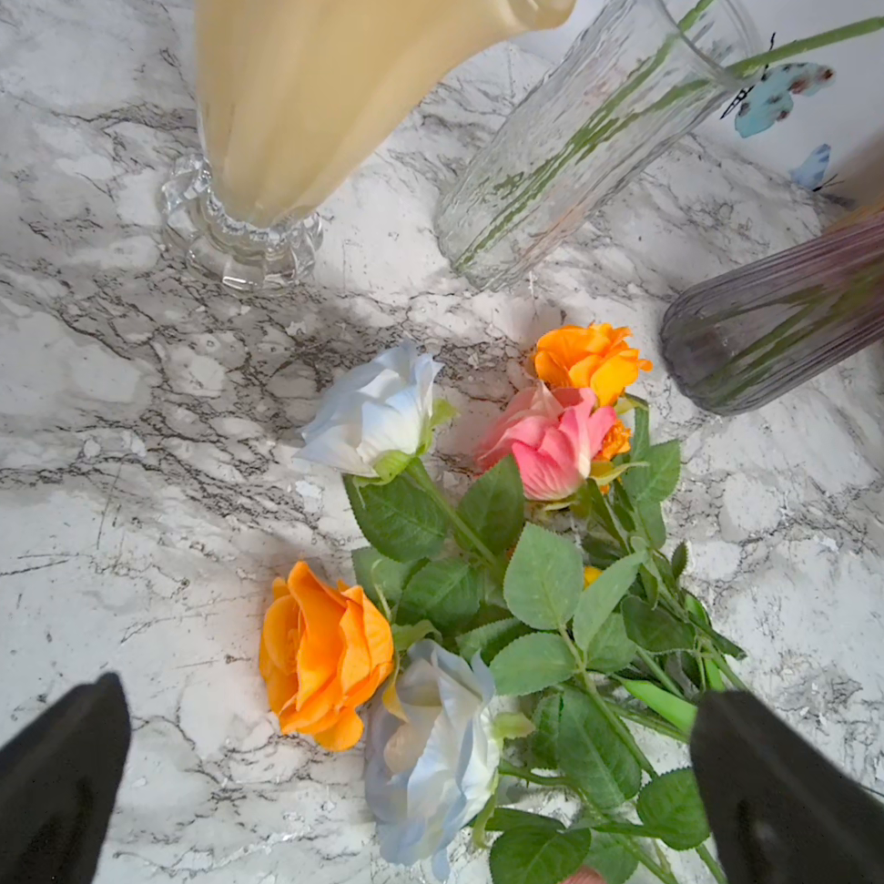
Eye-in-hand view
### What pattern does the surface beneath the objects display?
A veined, marble-like pattern

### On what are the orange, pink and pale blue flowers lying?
On the tabletop

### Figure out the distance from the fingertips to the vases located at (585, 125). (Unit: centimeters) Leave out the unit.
29.0

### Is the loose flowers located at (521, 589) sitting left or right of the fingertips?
right

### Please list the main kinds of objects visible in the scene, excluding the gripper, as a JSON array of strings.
["flowers", "vases", "table", "butterfly decorations"]

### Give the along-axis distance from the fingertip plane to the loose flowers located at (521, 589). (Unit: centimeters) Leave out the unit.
14.8

